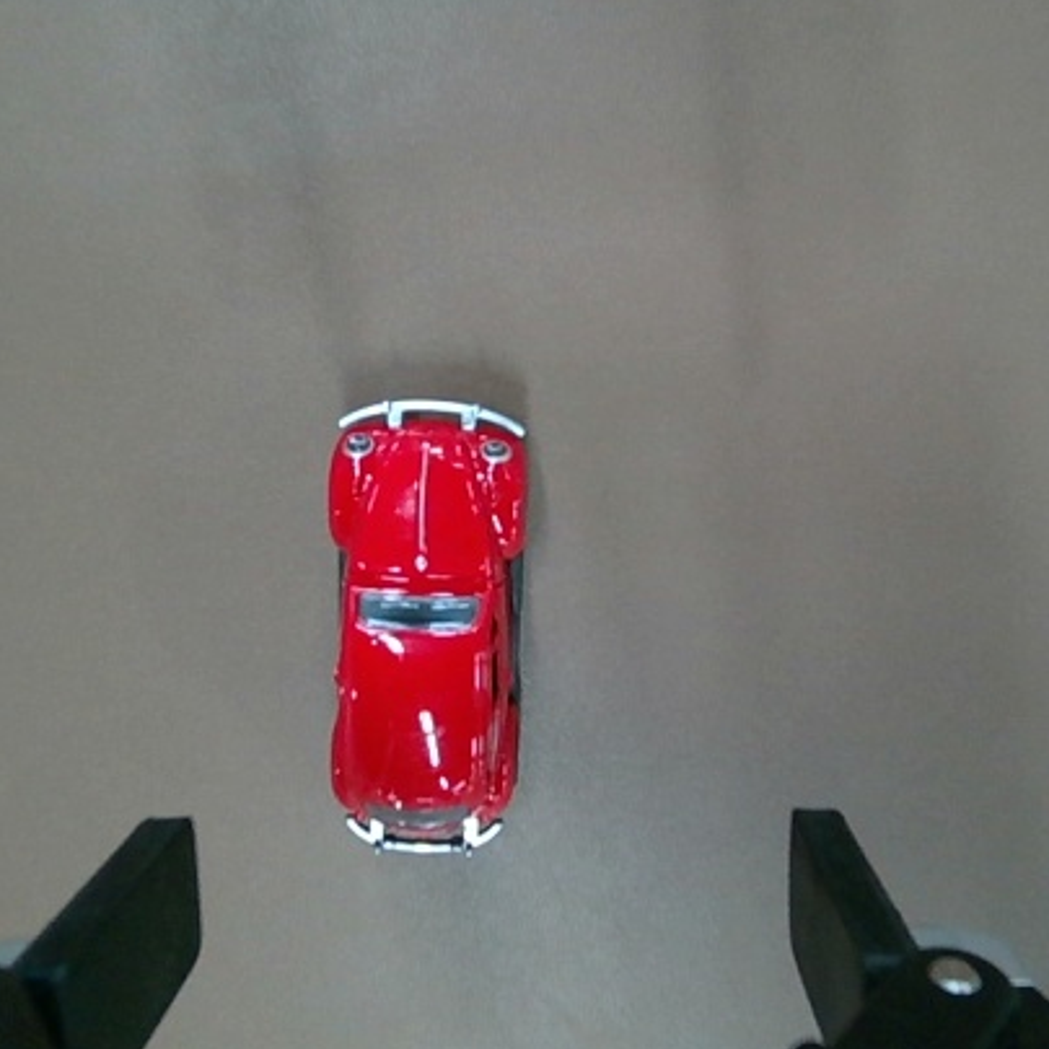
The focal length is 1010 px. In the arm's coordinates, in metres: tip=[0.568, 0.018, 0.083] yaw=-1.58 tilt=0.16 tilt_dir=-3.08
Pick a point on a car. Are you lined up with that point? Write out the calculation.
Car: pixel (431, 483)
Where the gripper would land: (513, 655)
Gap right in the image ≈ -0.016 m
Gap up in the image ≈ 0.042 m
Image right, in the arm's axes = (cos(yaw), sin(yaw)) = (cos(-1.58), sin(-1.58)) = (-0.009, -1.000)
Image up, in the arm's axes = (-sin(yaw), cos(yaw)) = (1.000, -0.009)
Move = gap right × image right + gap up × image up = -0.016 × (-0.009, -1.000) + 0.042 × (1.000, -0.009) = (0.042, 0.016) m
Target = tip + move = (0.568, 0.018) + (0.042, 0.016) = (0.610, 0.034) m
Length of the move = √(0.042² + 0.016²) = 0.045 m
Lined up (within 0.02 m)? 0.045 ≥ 0.02, so no
